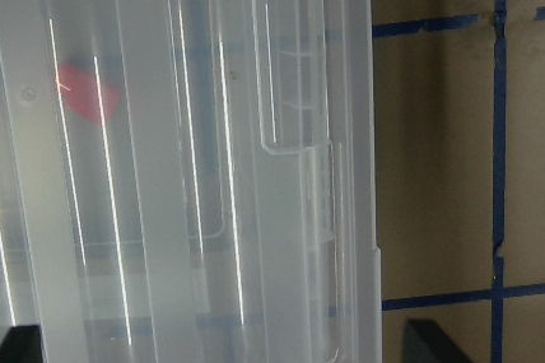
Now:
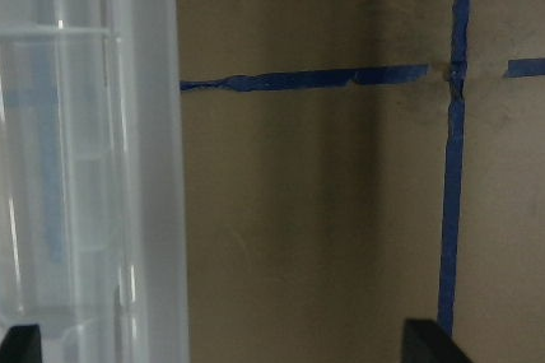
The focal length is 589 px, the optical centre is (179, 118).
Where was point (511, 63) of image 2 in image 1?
[538, 9]
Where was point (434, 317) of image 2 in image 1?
[490, 203]
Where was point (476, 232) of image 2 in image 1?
[519, 137]
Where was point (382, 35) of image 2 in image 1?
out of view
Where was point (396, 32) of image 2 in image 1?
out of view
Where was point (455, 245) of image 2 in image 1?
[503, 147]
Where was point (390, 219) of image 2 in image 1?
[454, 130]
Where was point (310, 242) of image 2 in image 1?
[395, 150]
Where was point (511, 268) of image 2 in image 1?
out of view
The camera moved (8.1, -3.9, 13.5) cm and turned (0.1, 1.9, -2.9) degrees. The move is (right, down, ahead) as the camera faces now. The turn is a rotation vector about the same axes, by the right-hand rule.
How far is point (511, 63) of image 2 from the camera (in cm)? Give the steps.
Match in image 1: (538, 9)
Lens distortion: small
Without the rotation = (538, 9) rotated by (-0.1, -1.9, 2.9) degrees = (517, 30)
Parallax in y = 30 - 63 = -33 px
Pixels from centre = 30 - 118 = -88 px
Depth = (focal length * move down - pixels from centre * move ahead) / parallax = (589 * (-3.9) - (-88) * 13.5) / (-33) = (-2297.1 - (-1188)) / (-33) = -1109.1 / (-33) = 33.6 cm
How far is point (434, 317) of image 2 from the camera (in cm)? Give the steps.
Match in image 1: (490, 203)
Lens distortion: small
Without the rotation = (490, 203) rotated by (-0.1, -1.9, 2.9) degrees = (461, 218)
Parallax in y = 218 - 317 = -99 px
Pixels from centre = 218 - 118 = 100 px
Depth = (focal length * move down - pixels from centre * move ahead) / parallax = (589 * (-3.9) - 100 * 13.5) / (-99) = (-2297.1 - 1350) / (-99) = -3647.1 / (-99) = 36.8 cm
